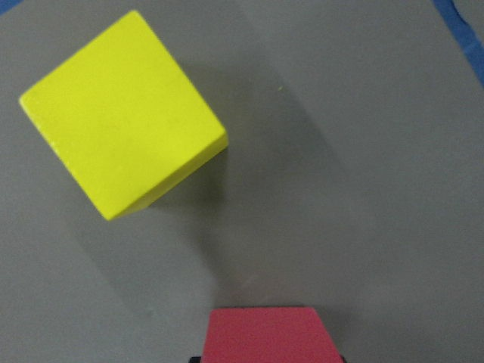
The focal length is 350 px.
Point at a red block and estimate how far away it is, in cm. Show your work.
Position in the image: (254, 334)
Endpoints: (206, 335), (328, 335)
Span in the image = 328 - 206 = 122 px
Actual span ≈ 5.0 cm
Distance = focal length * actual span / span in the image = 350 * 5.0 / 122 = 14.3 cm
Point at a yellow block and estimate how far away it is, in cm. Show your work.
Position in the image: (118, 111)
Endpoints: (65, 163), (184, 74)
Span in the image = sqrt((184 - 65)^2 + (163 - 74)^2) = 149 px
Actual span ≈ 4.9 cm
Distance = focal length * actual span / span in the image = 350 * 4.9 / 149 = 11.5 cm
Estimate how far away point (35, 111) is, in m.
0.115
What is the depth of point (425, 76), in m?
0.175
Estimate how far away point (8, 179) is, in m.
0.171
